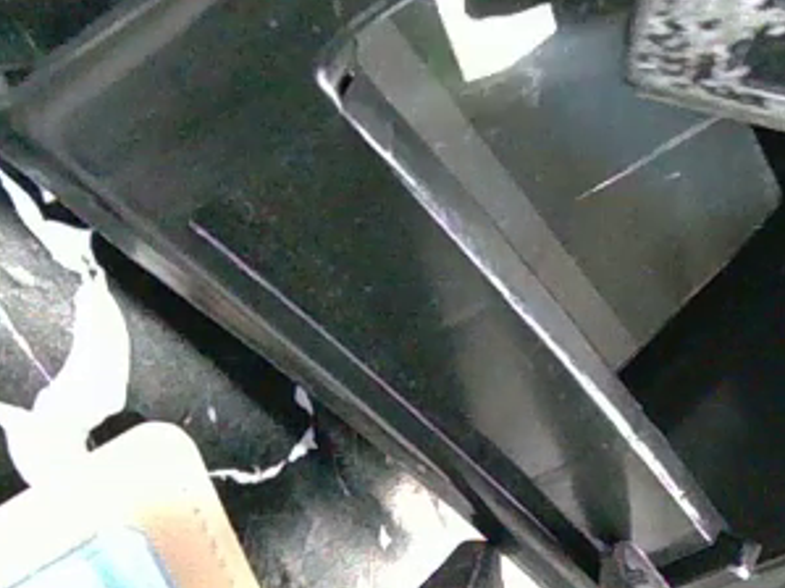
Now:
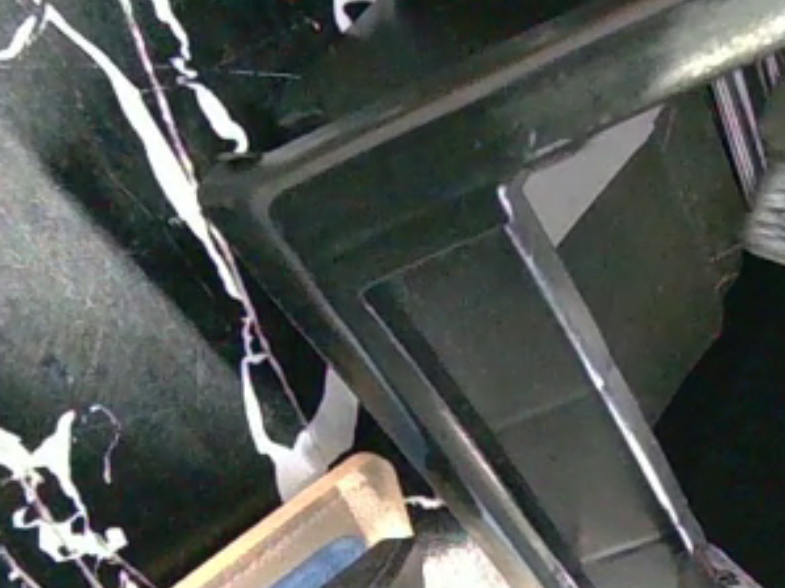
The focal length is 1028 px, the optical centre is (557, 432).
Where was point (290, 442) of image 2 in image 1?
[26, 402]
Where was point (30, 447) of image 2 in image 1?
out of view
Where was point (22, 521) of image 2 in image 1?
out of view
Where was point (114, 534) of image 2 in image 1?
out of view
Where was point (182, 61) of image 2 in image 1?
out of view
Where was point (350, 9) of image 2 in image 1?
out of view
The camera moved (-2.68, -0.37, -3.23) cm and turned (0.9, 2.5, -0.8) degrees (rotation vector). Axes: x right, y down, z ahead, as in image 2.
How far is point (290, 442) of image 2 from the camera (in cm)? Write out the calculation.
Match in image 1: (26, 402)
Lens distortion: small
Corrected for the turn = (26, 402) rotated by (-0.9, -2.5, 0.8) degrees = (-32, 410)
Disparity in x = -32 - 290 = -322 px
Pixels from centre = -32 - 557 = -589 px
Depth = (focal length * move right - pixels from centre * move ahead) / disparity = (1028 * (-2.68) - (-589) * (-3.23)) / (-322) = (-2755.04 - 1902.47) / (-322) = -4657.51 / (-322) = 14.5 cm
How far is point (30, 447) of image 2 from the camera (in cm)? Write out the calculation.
Match in image 1: out of view, so can't triangulate
Depth by eye ≈ 11.5 cm
